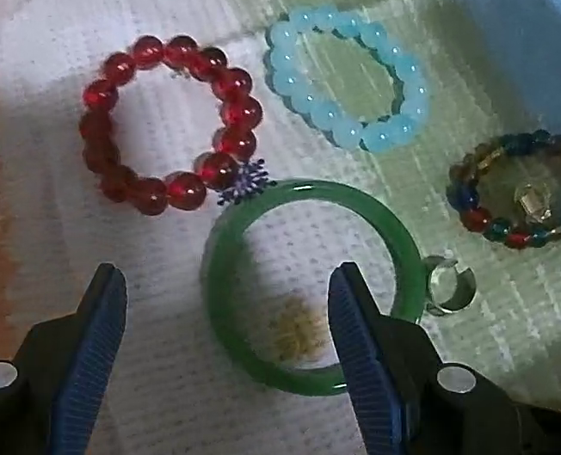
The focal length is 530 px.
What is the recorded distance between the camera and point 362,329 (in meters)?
0.10

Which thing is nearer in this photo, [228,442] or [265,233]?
[228,442]

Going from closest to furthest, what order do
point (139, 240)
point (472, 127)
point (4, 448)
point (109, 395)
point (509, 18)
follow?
1. point (4, 448)
2. point (109, 395)
3. point (139, 240)
4. point (472, 127)
5. point (509, 18)

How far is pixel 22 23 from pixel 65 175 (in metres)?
0.08

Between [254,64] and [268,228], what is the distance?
0.236 feet

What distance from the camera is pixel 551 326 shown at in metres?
0.18

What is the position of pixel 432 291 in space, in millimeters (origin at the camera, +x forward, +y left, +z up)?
(184, -54, -24)

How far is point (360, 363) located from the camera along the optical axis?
3.83 inches

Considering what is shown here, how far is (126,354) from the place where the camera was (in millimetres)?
164

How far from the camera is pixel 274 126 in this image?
7.89 inches

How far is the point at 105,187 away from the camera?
0.18 meters

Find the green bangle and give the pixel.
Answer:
(243, 261)

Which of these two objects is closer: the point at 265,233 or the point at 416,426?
the point at 416,426

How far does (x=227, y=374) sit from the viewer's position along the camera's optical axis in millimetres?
166

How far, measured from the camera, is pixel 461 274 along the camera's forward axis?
0.19m

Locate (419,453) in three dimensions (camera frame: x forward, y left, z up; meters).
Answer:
(0.073, -0.021, -0.034)

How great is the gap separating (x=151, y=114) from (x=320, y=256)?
0.276ft

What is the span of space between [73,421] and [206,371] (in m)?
0.09
